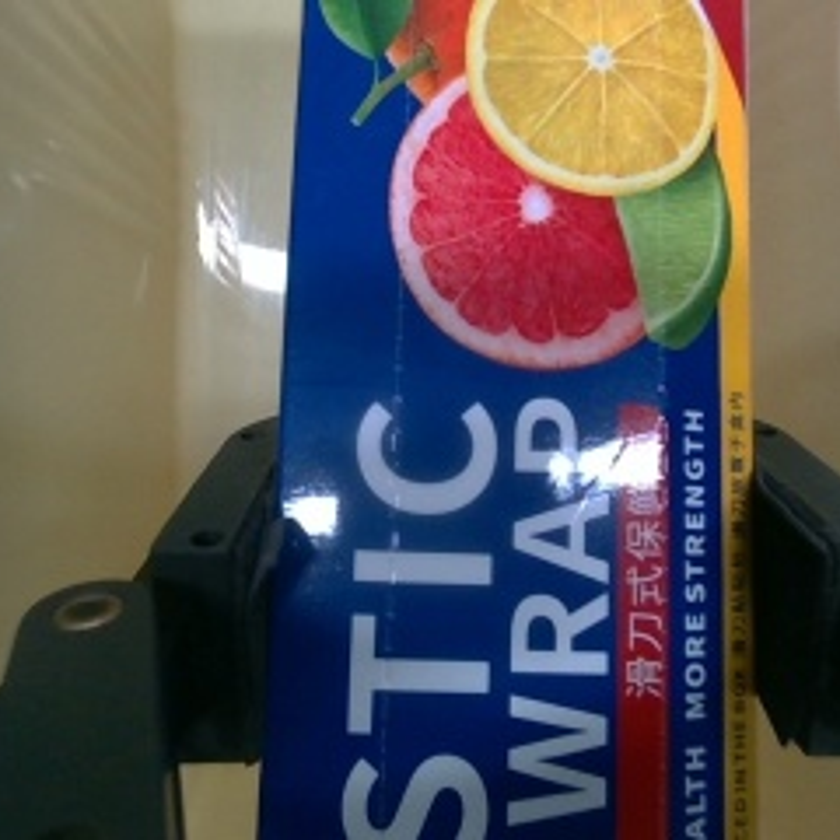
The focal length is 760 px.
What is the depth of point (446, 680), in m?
0.08
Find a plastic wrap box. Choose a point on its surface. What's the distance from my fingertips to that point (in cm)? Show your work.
Where the fingertips would meet: at (492, 470), depth ≈ 11.4 cm
Plastic wrap box: at (498, 526), depth ≈ 8.2 cm
Forward = object depth - fingertip depth = 8.2 - 11.4 = -3.2 cm
Right of the fingertips ≈ -0.2 cm
Down from the fingertips ≈ 0.4 cm
Straight-line distance = sqrt(forward^2 + right^2 + down^2) = sqrt((-3.2)^2 + (-0.2)^2 + 0.4^2) = 3.2 cm
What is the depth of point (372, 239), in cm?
8.6
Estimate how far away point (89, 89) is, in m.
0.18
